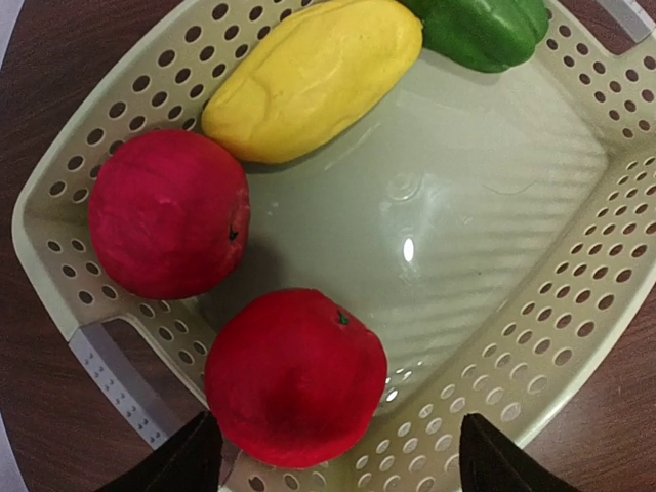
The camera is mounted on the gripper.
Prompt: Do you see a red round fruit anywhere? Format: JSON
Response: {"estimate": true}

